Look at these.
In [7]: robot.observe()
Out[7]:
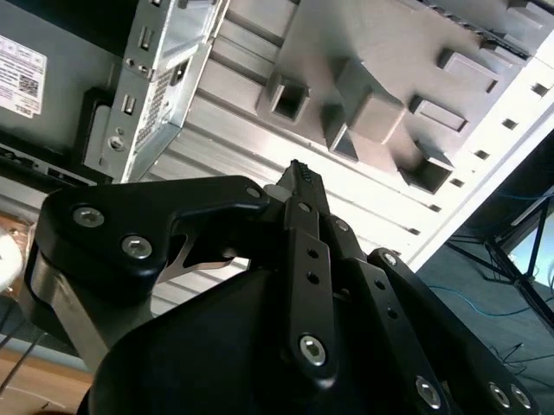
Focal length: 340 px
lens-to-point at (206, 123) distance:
369 millimeters.
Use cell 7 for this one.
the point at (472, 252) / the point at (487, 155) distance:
1141 millimeters.
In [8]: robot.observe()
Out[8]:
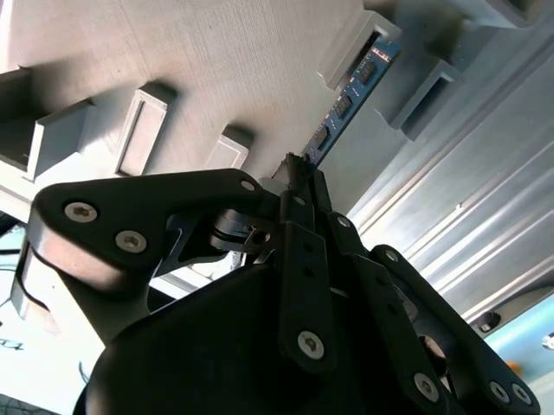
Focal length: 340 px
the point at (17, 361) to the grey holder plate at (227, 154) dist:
2013 millimeters.
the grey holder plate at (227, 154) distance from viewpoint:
187 millimeters.
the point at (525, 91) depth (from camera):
175 millimeters.
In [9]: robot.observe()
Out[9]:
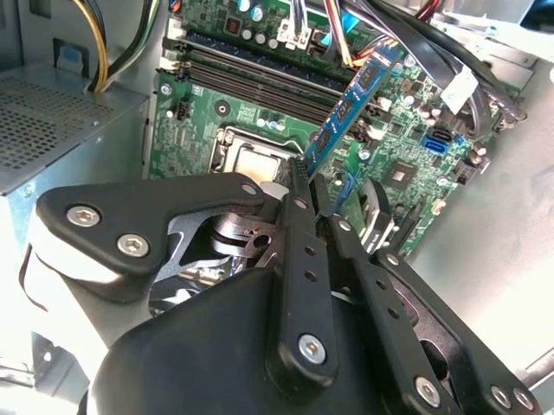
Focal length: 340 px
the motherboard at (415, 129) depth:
251 millimeters.
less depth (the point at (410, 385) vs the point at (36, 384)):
The point at (410, 385).
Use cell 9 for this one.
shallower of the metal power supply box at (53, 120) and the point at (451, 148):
The metal power supply box at (53, 120).
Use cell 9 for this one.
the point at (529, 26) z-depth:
103 millimeters.
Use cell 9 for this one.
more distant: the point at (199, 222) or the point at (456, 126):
The point at (456, 126).
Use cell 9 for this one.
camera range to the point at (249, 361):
65 millimeters.
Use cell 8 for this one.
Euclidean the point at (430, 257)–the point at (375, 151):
93 millimeters.
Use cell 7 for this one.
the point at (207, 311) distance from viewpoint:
72 millimeters.
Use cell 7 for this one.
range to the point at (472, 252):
1350 millimeters.
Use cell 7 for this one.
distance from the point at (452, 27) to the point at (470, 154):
138 millimeters.
